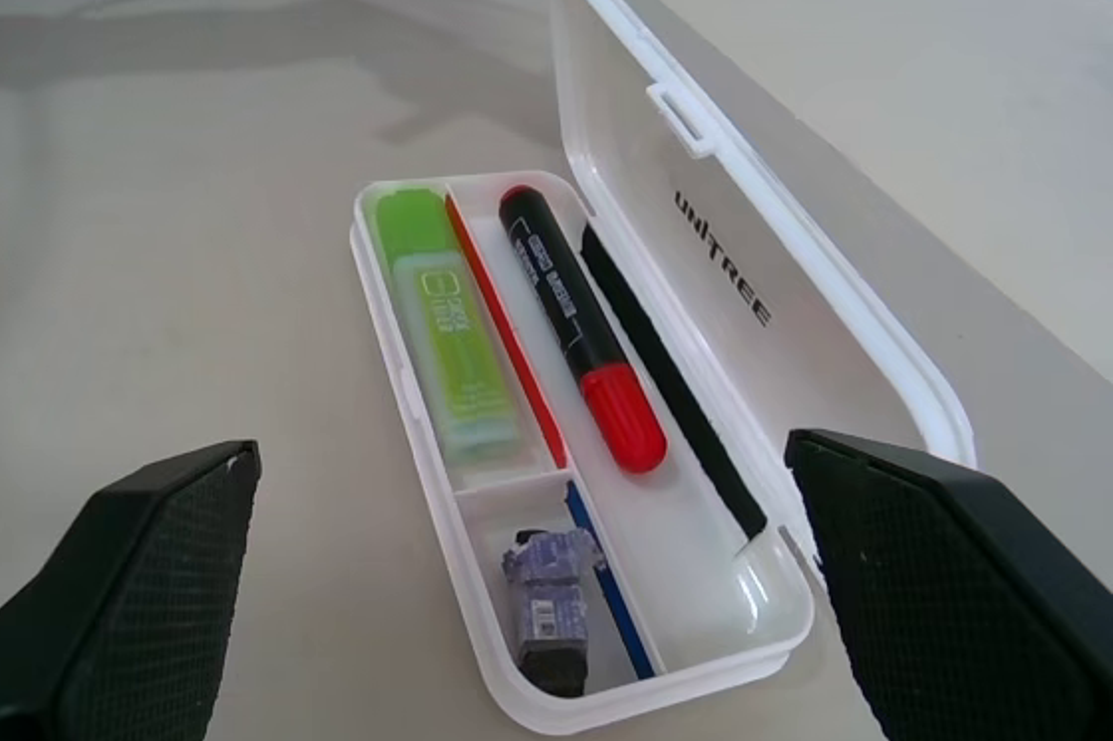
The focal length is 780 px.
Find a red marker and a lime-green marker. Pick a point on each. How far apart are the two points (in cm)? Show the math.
Red marker: pixel (603, 372), depth ≈ 25.0 cm
Lime-green marker: pixel (452, 352), depth ≈ 25.0 cm
Gap across the image ≈ 4.9 cm
Depth gap = 25.0 − 25.0 = 0.0 cm
Distance = √(gap across the image² + depth gap²) = √(4.9² + 0.0²) = 4.9 cm
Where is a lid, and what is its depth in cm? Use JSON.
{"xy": [974, 622], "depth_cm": 6.6}
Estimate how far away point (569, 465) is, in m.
0.227
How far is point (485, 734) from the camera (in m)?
0.189
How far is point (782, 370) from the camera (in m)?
0.226
